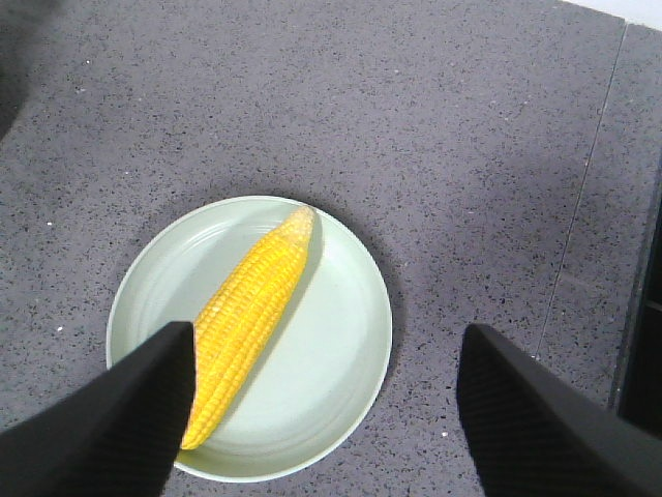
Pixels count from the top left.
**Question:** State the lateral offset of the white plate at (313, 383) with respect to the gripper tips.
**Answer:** 0.3in to the left

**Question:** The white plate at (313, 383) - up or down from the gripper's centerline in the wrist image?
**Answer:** down

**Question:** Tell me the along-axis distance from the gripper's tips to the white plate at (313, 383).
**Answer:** 7.2in

